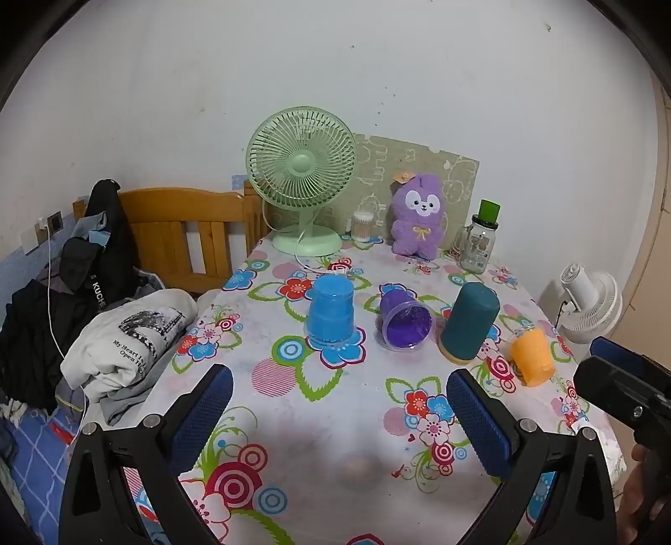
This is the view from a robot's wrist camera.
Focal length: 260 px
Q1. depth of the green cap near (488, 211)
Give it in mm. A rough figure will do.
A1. 525

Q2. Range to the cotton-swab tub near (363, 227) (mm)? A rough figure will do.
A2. 668

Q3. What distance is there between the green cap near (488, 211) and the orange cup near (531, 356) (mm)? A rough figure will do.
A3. 381

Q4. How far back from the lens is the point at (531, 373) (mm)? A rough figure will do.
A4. 284

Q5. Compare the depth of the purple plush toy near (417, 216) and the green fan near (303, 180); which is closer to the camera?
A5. green fan

